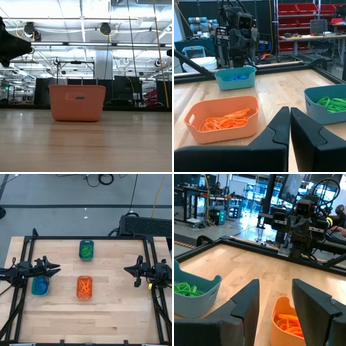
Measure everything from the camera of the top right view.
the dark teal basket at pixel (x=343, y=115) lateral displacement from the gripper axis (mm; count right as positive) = 145
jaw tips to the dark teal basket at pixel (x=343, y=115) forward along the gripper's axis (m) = 0.217
